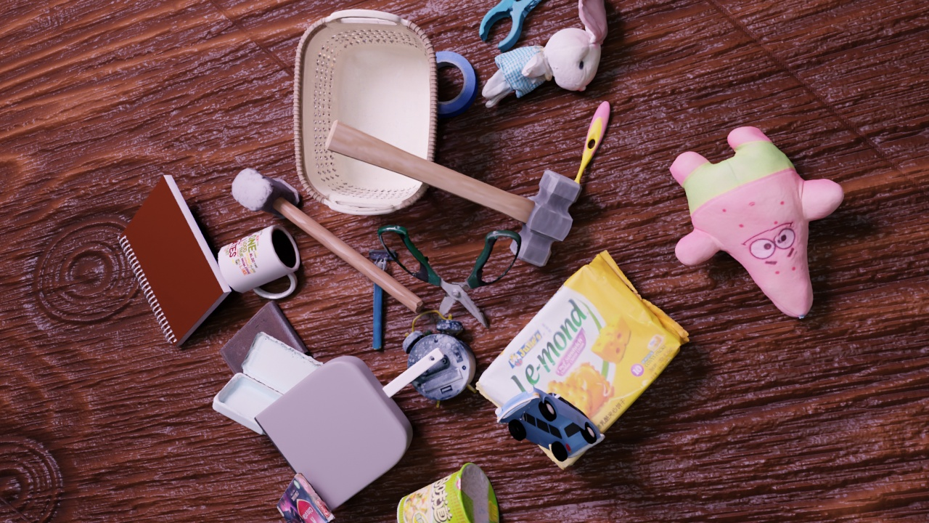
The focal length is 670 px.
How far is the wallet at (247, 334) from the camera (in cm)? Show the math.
Endpoints: (229, 368), (292, 325)
Actual span ≈ 11.3 cm
Span in the image = √((292 - 229)² + (368 - 325)²) = 76 px
Depth = focal length × actual span / span in the image = 670 × 11.3 / 76 = 99.6 cm
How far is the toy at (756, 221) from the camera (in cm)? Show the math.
Endpoints: (681, 154), (807, 313)
Actual span ≈ 24.1 cm
Span in the image = √((807 - 681)² + (313 - 154)²) = 203 px
Depth = focal length × actual span / span in the image = 670 × 24.1 / 203 = 79.5 cm
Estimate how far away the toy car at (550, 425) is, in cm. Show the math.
Endpoints: (512, 398), (585, 450)
Actual span ≈ 10.3 cm
Span in the image = √((585 - 512)² + (450 - 398)²) = 90 px
Depth = focal length × actual span / span in the image = 670 × 10.3 / 90 = 76.7 cm
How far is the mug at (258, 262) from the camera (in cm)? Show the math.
Endpoints: (217, 262), (300, 262)
Actual span ≈ 12.3 cm
Span in the image = 300 - 217 = 83 px
Depth = focal length × actual span / span in the image = 670 × 12.3 / 83 = 99.3 cm
